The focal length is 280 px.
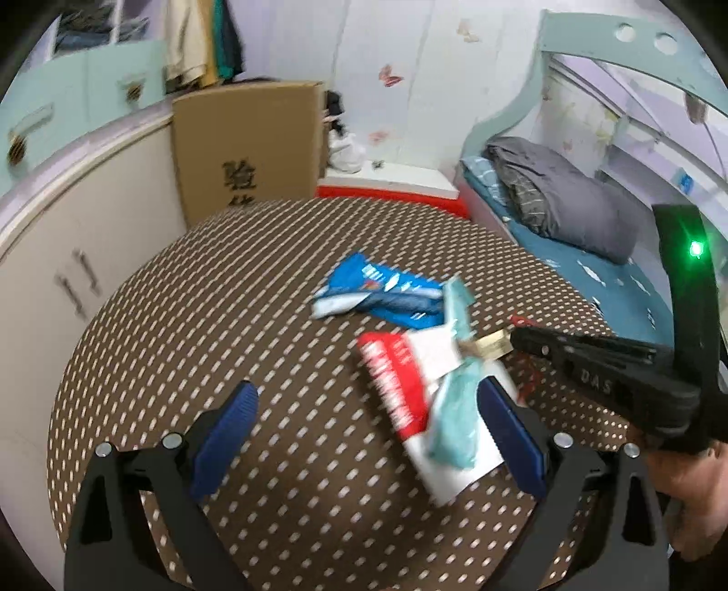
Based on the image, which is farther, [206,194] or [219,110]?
[206,194]

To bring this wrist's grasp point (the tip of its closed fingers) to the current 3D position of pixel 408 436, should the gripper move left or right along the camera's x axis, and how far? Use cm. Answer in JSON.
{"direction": "right", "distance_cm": 2.2}

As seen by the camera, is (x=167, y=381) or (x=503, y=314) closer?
(x=167, y=381)

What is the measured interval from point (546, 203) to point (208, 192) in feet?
4.127

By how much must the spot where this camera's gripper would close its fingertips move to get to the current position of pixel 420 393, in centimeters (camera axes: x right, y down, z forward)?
(3.1, 1.6, 1.9)

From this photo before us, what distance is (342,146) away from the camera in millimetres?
1125

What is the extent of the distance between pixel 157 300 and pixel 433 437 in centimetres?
23.3

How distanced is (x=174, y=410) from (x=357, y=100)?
1489 millimetres

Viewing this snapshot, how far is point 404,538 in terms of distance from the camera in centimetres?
10.9

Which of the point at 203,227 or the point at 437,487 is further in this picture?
the point at 203,227

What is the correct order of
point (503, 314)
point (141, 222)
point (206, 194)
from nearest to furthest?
point (503, 314), point (141, 222), point (206, 194)

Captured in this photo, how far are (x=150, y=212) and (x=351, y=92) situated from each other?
1.093m

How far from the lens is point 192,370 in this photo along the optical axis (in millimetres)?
160

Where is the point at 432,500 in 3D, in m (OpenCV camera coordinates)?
(0.037, 0.111, 0.126)

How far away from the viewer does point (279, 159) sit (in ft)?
2.325

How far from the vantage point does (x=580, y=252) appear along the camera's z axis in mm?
1033

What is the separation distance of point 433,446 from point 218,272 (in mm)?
217

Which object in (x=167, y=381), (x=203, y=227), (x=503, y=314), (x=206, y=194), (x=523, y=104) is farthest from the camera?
(x=523, y=104)

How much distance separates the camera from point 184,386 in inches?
5.90

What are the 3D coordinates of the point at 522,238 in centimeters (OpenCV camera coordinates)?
(62.8, -26.1, 97.9)

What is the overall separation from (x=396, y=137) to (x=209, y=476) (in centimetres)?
158.2

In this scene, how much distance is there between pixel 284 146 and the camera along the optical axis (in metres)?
0.679

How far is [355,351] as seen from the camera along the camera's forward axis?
0.190 m

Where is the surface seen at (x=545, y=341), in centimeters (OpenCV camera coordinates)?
(11.6, 2.4, 15.4)

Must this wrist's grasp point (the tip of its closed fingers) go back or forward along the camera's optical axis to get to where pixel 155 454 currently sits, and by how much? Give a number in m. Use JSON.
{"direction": "back", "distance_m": 0.077}

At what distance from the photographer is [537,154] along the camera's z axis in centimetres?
112.7

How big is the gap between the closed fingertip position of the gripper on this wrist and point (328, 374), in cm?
5.2
